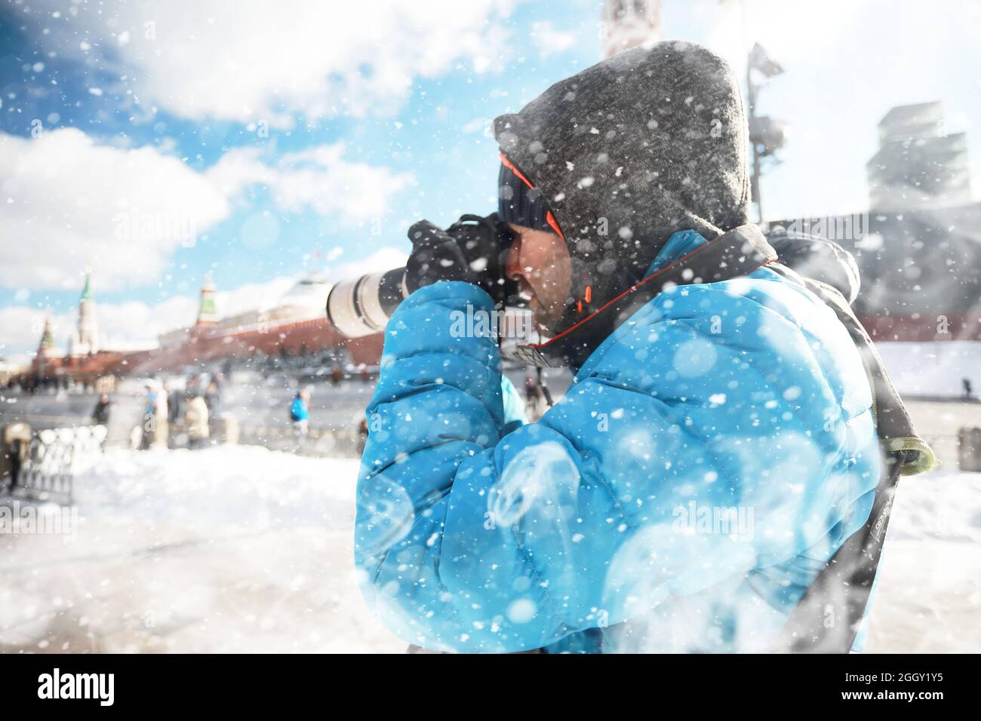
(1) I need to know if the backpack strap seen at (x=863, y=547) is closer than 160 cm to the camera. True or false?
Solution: True
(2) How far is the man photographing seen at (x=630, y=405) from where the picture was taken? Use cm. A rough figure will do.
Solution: Depth: 61 cm.
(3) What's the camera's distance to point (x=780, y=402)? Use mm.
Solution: Point (x=780, y=402) sits about 595 mm away.
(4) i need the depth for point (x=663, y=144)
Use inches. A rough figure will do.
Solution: That's 30 in.
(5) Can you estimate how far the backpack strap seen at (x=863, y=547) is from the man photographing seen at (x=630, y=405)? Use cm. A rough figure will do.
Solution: Around 32 cm, point to point.
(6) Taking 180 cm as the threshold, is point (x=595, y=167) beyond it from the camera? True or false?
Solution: False
